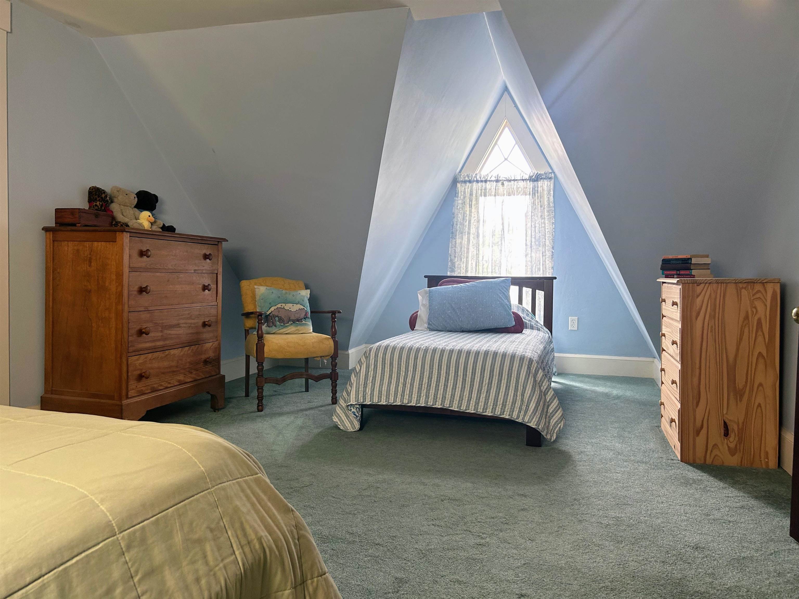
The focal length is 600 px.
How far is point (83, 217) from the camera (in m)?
3.214
